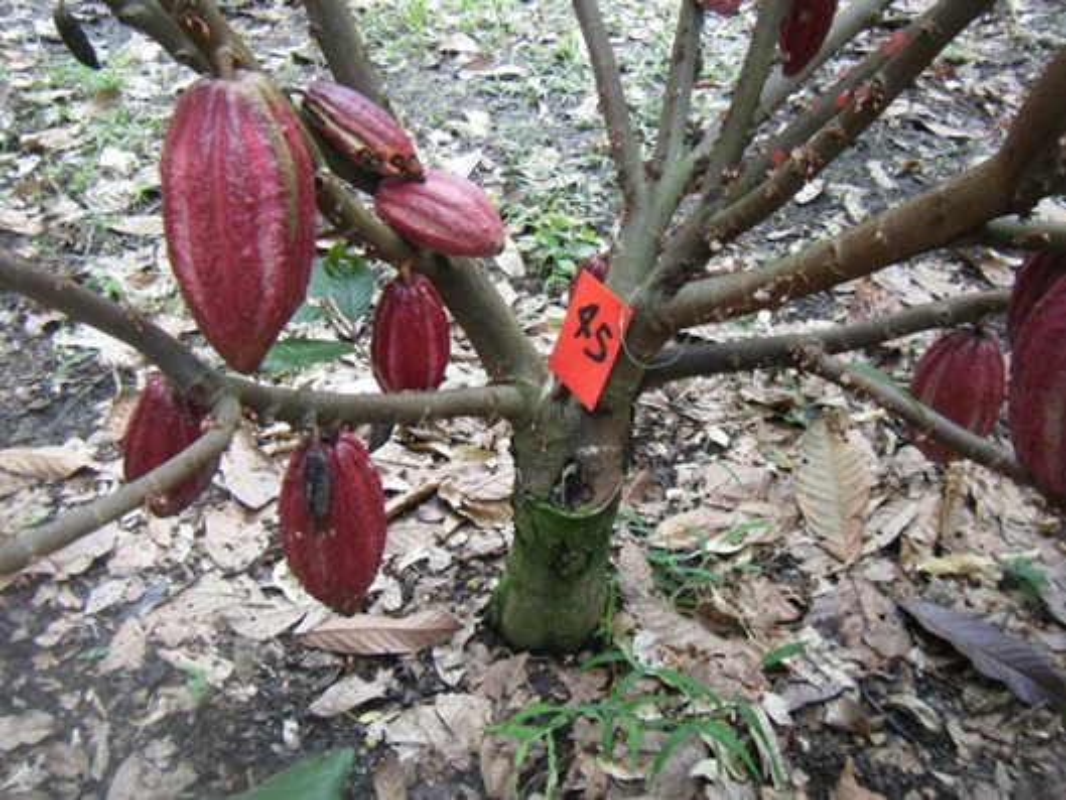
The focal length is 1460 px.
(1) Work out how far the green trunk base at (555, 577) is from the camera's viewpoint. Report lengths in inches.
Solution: 56.3 in, roughly.
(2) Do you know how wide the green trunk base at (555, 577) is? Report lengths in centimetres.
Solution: It measures about 10.0 cm.
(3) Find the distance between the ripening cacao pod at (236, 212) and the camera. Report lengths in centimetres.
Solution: That's 95.1 cm.
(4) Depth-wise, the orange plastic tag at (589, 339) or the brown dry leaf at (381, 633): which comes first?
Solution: The orange plastic tag.
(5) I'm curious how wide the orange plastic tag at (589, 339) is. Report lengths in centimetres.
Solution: About 5.5 cm, judging by the image.
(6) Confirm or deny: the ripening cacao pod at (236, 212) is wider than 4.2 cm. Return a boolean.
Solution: true
